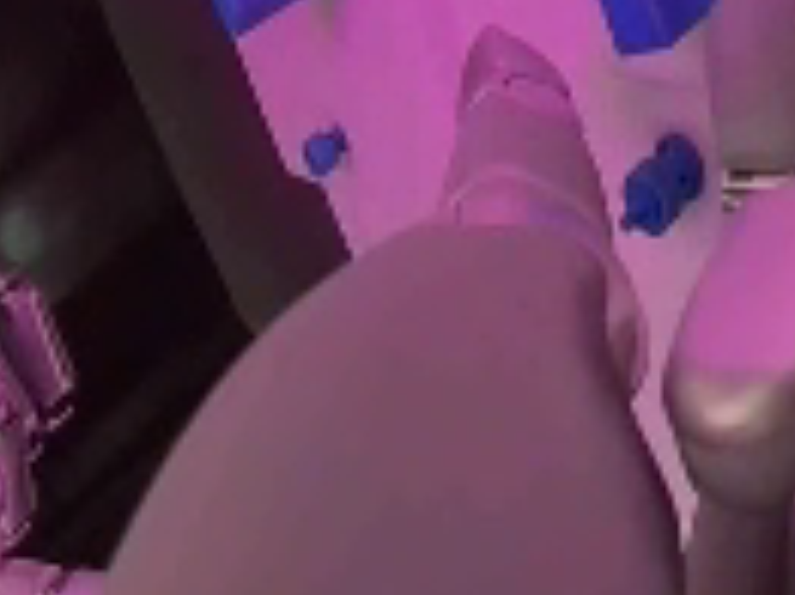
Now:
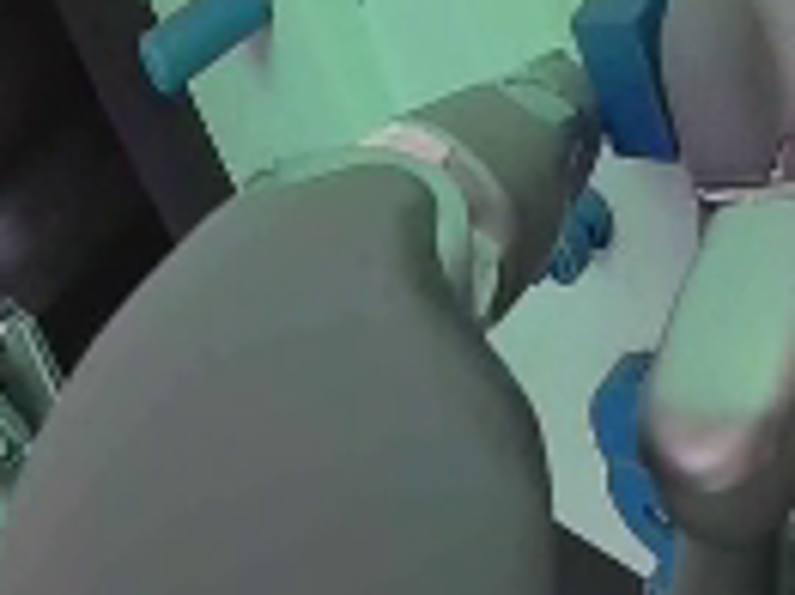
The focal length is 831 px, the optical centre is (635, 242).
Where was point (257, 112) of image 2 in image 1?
[325, 65]
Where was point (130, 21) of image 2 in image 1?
out of view
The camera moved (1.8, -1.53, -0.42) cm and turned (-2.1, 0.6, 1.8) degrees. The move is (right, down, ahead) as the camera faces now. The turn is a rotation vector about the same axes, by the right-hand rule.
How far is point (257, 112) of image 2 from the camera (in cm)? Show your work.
In image 1: (325, 65)
Lens distortion: too large to triangulate
Depth by eye ≈ 25.3 cm
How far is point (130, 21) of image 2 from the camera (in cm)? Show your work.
In image 1: out of view, so can't triangulate
Depth by eye ≈ 34.4 cm
